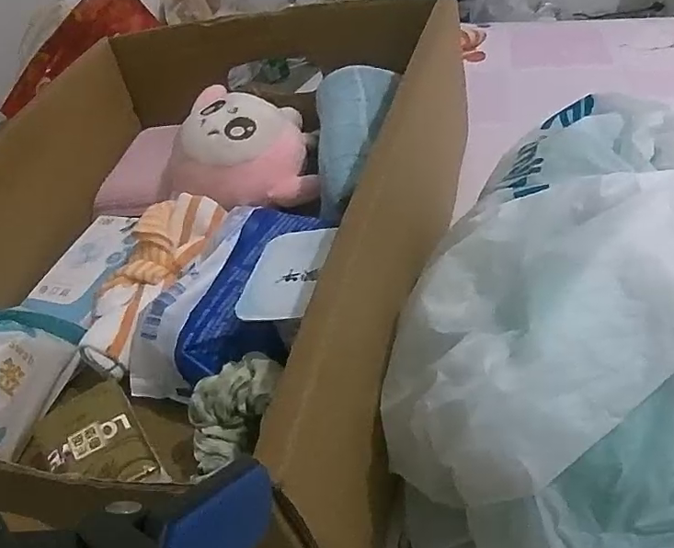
- the green scrunchie near (x=234, y=404) z-depth: 11.7 in
- the striped orange-white cloth near (x=156, y=261) z-depth: 15.8 in
- the crumpled white plastic bag near (x=653, y=353) z-depth: 7.8 in
- pixel (x=371, y=432) z-depth: 9.5 in
- pixel (x=43, y=383) z-depth: 14.0 in
- the pink plush toy near (x=239, y=142) z-depth: 16.7 in
- shallower of pixel (x=79, y=365) and the cardboard box near (x=386, y=261): The cardboard box near (x=386, y=261)
